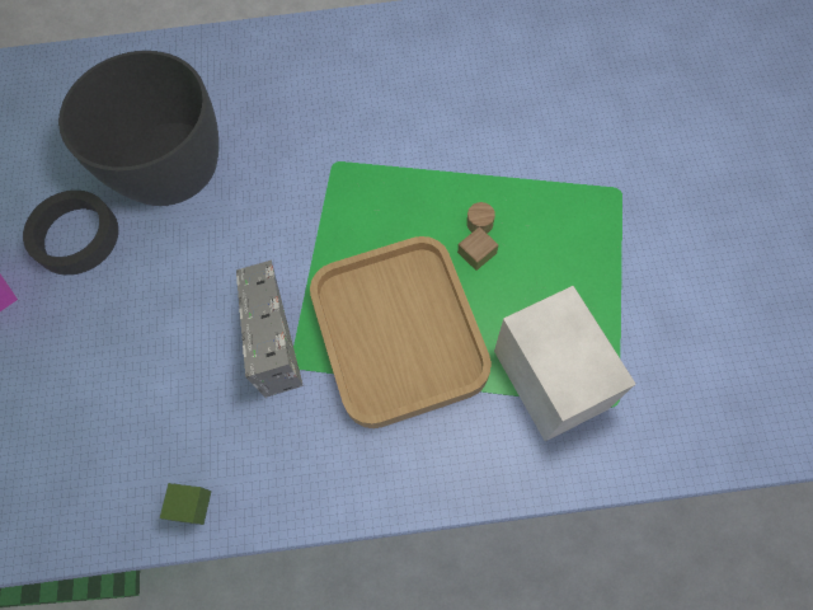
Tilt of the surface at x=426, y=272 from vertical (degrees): 90
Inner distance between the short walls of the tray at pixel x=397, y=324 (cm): 17
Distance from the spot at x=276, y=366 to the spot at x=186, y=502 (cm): 16
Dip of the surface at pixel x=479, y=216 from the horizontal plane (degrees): 1
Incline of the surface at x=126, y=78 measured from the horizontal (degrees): 86
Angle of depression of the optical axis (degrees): 68
